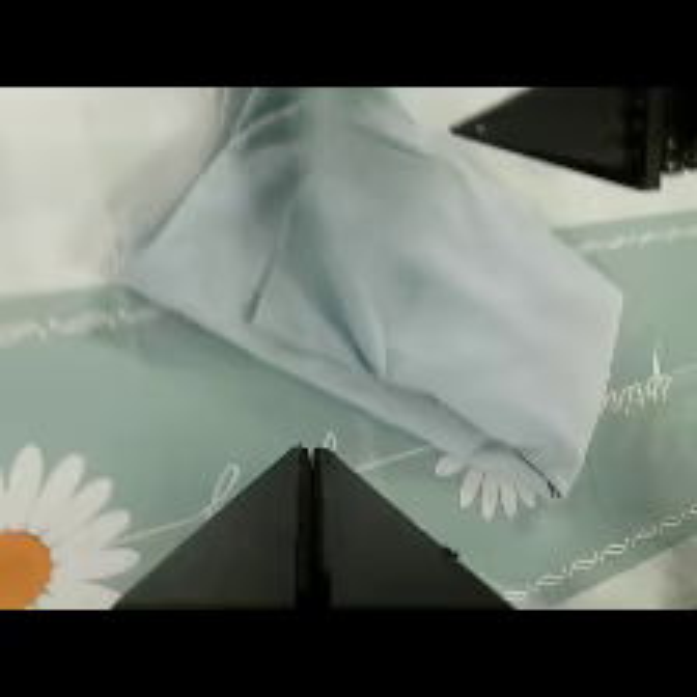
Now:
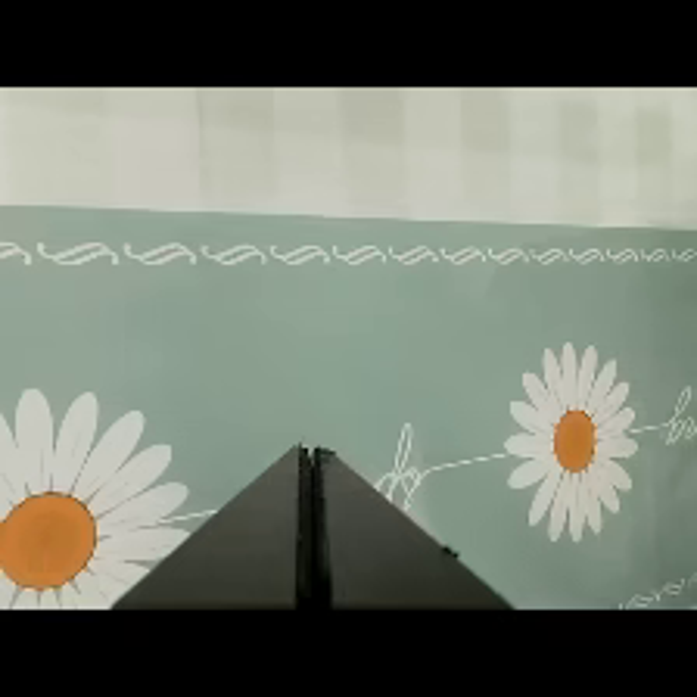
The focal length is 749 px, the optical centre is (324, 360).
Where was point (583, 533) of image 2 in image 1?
[517, 509]
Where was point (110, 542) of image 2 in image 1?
[65, 567]
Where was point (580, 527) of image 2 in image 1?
[513, 504]
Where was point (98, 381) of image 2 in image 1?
[37, 432]
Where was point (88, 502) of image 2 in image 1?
[41, 535]
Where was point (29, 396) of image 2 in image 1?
out of view
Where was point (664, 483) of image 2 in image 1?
[594, 454]
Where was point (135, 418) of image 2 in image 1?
[75, 459]
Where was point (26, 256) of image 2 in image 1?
out of view
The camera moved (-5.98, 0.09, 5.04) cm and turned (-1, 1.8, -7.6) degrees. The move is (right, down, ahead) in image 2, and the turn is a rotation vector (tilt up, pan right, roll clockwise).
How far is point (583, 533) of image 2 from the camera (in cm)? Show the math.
In image 1: (517, 509)
Lens distortion: small
With the camera's turn undone = (517, 509) rotated by (1, -1.8, 7.6) degrees = (471, 517)
Shift in x = 471 - 583 = -112 px
Pixels from centre = 471 - 324 = 147 px
Depth = (focal length * move right - pixels from centre * move ahead) / shift = (749 * (-5.98) - 147 * 5.04) / (-112) = (-4479.02 - 740.88) / (-112) = -5219.9 / (-112) = 46.6 cm
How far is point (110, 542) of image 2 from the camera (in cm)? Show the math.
In image 1: (65, 567)
Lens distortion: small
With the camera's turn undone = (65, 567) rotated by (1, -1.8, 7.6) degrees = (15, 518)
Shift in x = 15 - 110 = -95 px
Pixels from centre = 15 - 324 = -309 px
Depth = (focal length * move right - pixels from centre * move ahead) / shift = (749 * (-5.98) - (-309) * 5.04) / (-95) = (-4479.02 - (-1557.36)) / (-95) = -2921.66 / (-95) = 30.8 cm
